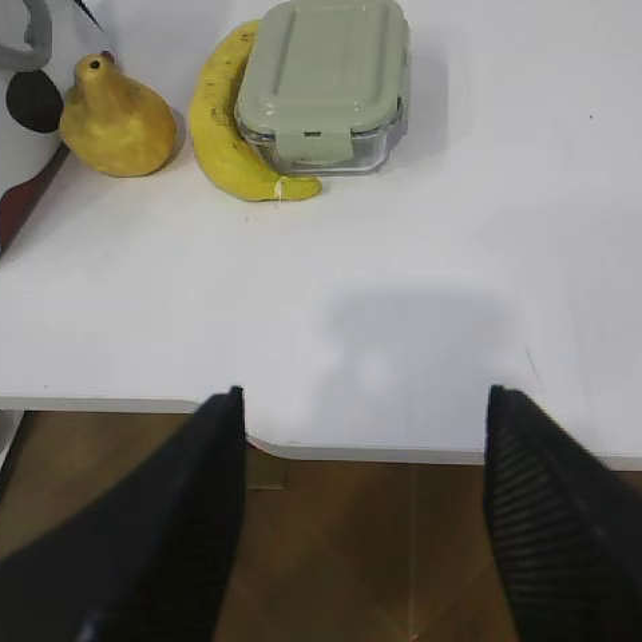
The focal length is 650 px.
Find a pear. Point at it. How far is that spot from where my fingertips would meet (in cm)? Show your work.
Where the fingertips would meet: at (361, 434), depth ≈ 12.1 cm
Pear: at (118, 121), depth ≈ 42.5 cm
Ahead = object depth - fingertip depth = 42.5 - 12.1 = 30.4 cm
Right of the fingertips ≈ -15.9 cm
Down from the fingertips ≈ -13.9 cm
Total distance = sqrt(ahead^2 + right^2 + down^2) = sqrt(30.4^2 + (-15.9)^2 + (-13.9)^2) = 37.0 cm
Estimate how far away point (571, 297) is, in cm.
38.7
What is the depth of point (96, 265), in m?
0.431
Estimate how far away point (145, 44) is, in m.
0.561
